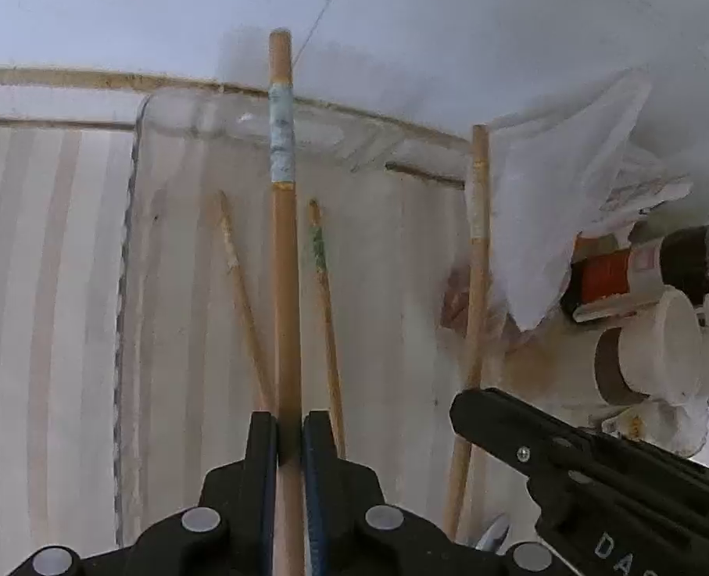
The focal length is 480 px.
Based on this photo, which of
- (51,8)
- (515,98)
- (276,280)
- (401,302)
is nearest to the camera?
(276,280)

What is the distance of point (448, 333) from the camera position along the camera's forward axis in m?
0.359

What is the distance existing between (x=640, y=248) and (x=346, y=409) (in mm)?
260

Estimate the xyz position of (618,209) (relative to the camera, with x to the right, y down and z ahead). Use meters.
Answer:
(0.171, -0.050, 0.272)

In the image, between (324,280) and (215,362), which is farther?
(324,280)

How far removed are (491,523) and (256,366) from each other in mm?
235

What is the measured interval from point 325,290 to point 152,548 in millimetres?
262

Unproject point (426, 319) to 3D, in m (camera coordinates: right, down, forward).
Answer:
(0.053, 0.023, 0.353)

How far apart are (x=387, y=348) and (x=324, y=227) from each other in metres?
0.095

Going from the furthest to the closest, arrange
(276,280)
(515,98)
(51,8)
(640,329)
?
(515,98), (640,329), (51,8), (276,280)

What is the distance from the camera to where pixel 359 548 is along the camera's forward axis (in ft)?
0.240

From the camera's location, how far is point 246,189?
1.019 feet

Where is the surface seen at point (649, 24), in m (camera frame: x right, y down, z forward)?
(0.166, -0.140, 0.196)

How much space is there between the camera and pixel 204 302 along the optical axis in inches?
11.32

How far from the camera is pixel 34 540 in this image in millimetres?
215

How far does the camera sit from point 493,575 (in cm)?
6.8

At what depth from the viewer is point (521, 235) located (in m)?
0.271

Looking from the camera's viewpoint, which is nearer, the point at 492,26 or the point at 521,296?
the point at 492,26

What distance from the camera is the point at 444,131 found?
33.6 cm

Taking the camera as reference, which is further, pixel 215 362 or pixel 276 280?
pixel 215 362

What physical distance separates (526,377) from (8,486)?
374 mm

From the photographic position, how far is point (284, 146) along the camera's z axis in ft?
0.431

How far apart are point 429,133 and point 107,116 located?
0.733ft
